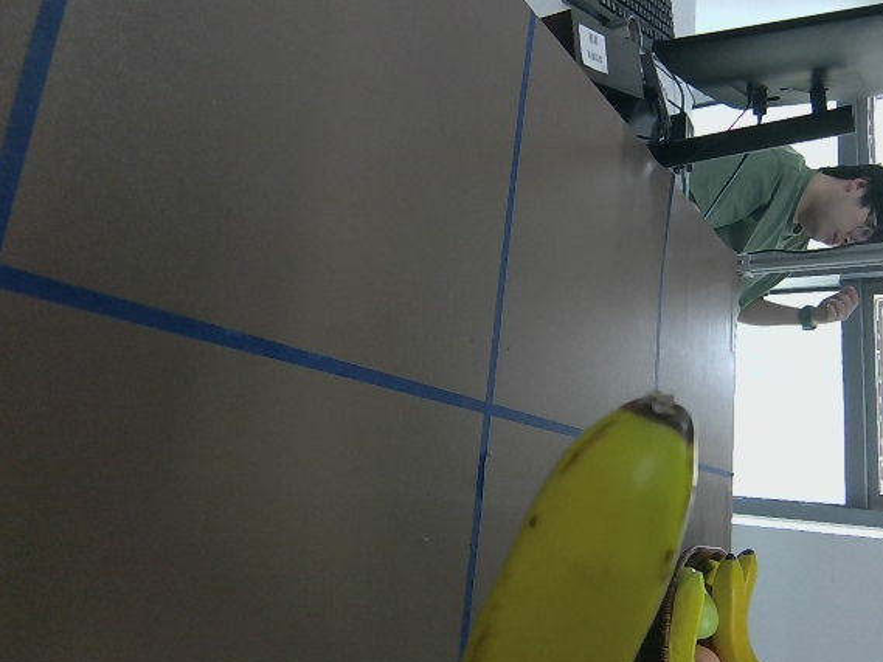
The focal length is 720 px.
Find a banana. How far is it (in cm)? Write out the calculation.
Location: (567, 613)
Opposite edges: (524, 521), (666, 584)
Span in pixels = √((666 − 524)² + (584 − 521)²) = 155 px
Physical span ≈ 3.4 cm
Depth = focal length × physical span ÷ span in pixels = 720 × 3.4 ÷ 155 = 15.8 cm
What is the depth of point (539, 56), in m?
0.718
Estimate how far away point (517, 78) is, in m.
0.681
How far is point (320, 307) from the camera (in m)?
0.458
